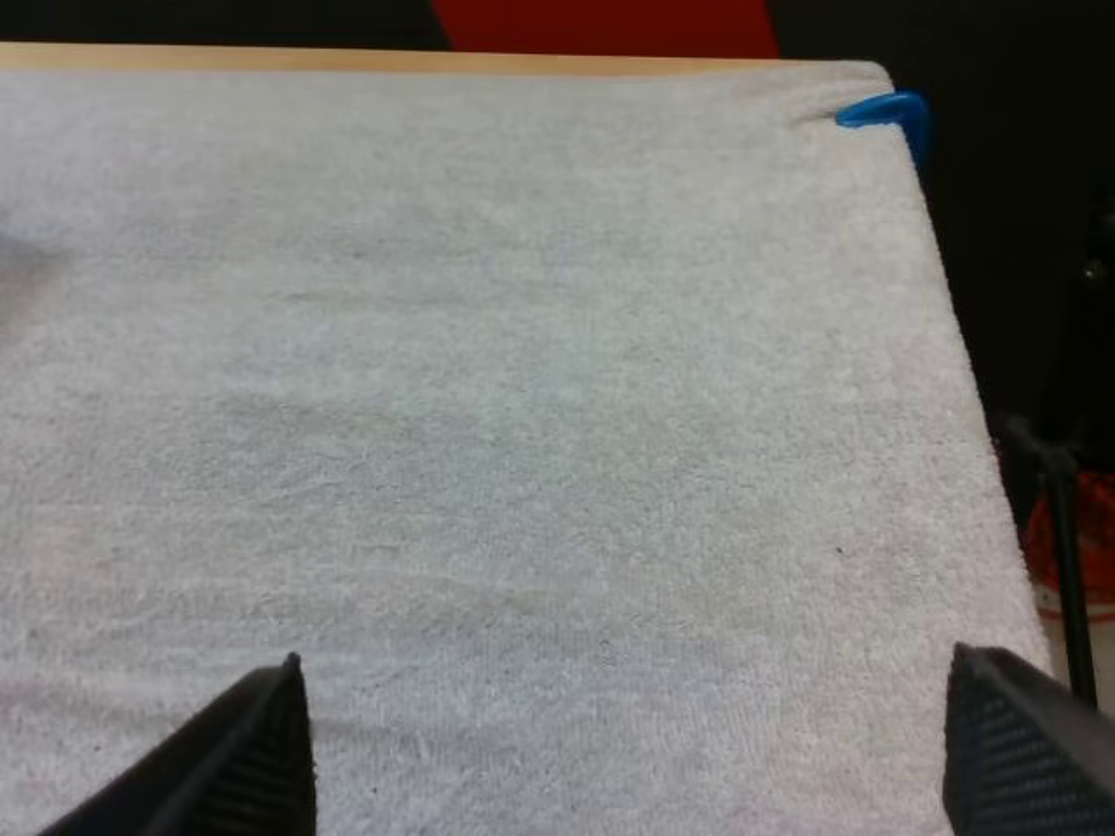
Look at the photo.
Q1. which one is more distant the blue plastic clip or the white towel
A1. The blue plastic clip.

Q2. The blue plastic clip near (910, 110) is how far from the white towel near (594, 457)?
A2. About 336 millimeters.

